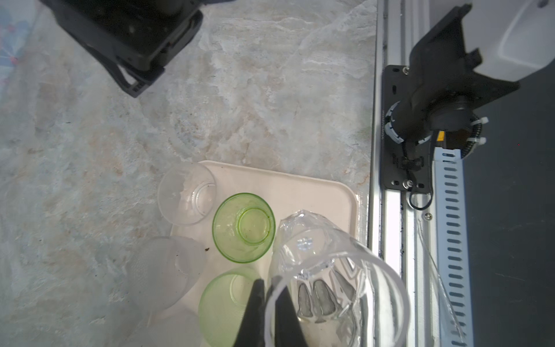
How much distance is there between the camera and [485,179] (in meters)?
0.291

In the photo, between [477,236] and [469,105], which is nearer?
[469,105]

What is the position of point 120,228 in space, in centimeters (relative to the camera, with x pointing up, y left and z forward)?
(-7.8, 25.0, 31.8)

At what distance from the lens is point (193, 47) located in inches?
14.85

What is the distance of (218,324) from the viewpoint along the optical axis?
203mm

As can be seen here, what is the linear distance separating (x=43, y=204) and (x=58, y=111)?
0.165m

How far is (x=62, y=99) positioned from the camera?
0.376 m

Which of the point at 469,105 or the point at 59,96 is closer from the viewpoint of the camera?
the point at 469,105

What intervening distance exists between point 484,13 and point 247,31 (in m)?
0.339

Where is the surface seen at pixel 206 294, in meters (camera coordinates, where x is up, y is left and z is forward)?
(-0.118, 0.072, 0.211)

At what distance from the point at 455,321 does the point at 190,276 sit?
1.130ft

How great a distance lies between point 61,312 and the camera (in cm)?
29.8

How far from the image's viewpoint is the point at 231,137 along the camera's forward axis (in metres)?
0.335

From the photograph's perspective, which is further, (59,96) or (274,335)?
(59,96)

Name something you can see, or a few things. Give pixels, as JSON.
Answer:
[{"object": "clear glass tumbler", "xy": [330, 270]}]

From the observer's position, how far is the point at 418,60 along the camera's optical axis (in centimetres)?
21.0

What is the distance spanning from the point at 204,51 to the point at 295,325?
435 mm

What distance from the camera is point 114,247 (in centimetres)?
31.2
